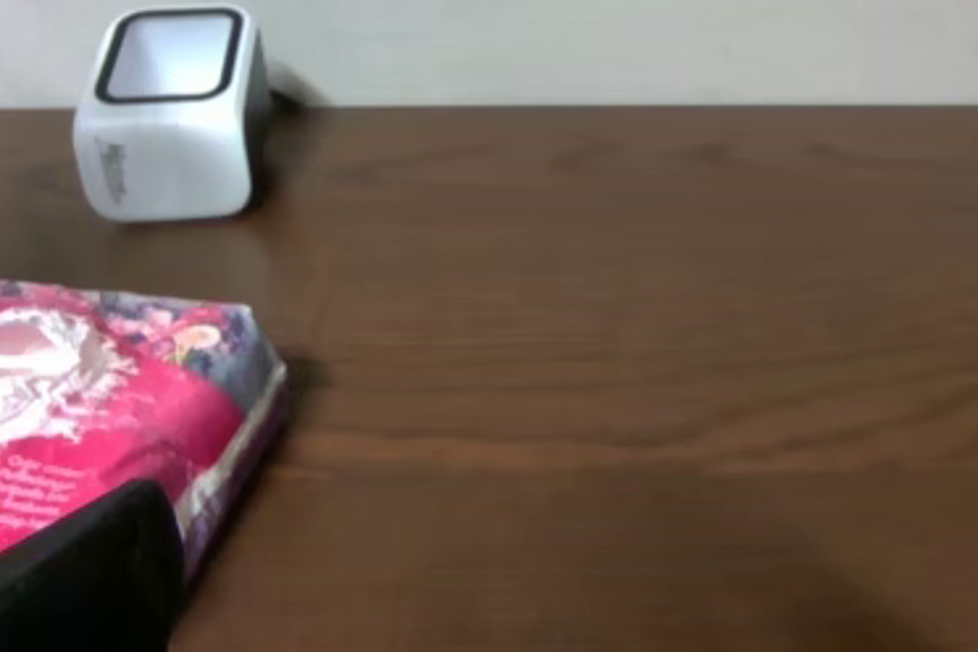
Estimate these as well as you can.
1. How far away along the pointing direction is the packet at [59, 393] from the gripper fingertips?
5.6 inches
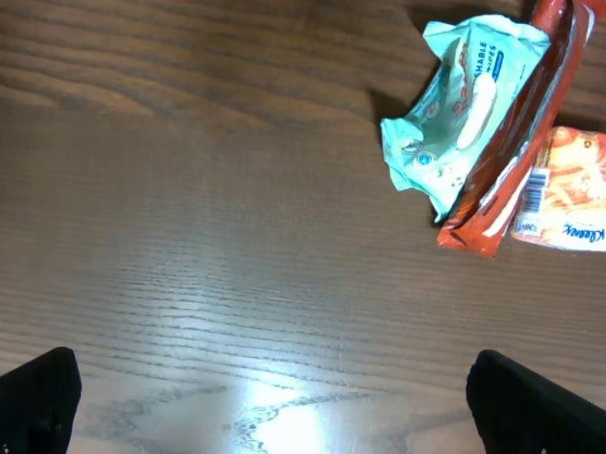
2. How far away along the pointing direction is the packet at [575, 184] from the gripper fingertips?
6.6 inches
